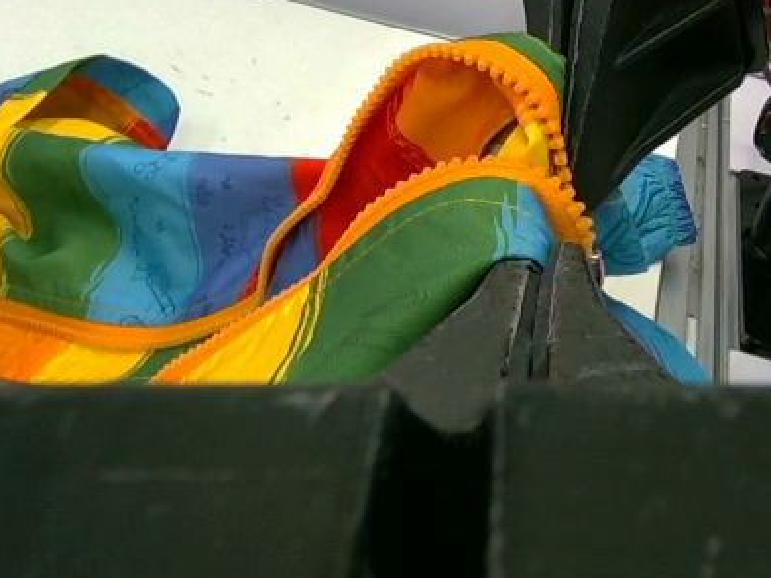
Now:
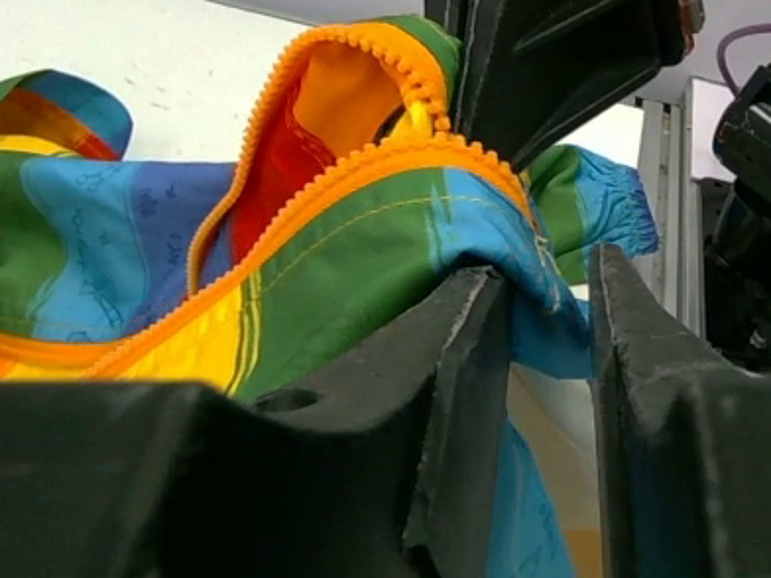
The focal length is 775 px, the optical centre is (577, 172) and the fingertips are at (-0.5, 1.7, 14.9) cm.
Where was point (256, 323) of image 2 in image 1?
[316, 314]
